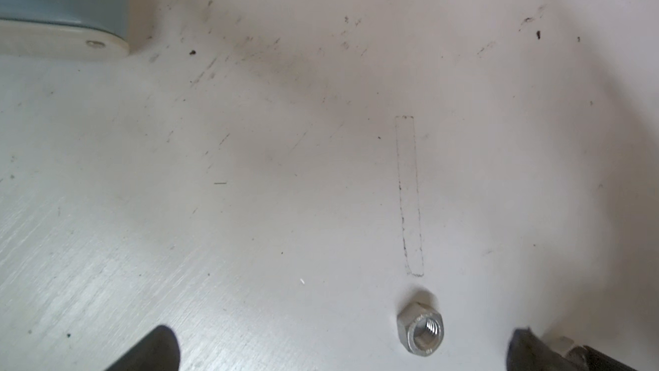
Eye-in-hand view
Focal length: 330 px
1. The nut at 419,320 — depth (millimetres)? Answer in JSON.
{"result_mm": 190}
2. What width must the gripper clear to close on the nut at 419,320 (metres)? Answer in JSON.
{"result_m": 0.028}
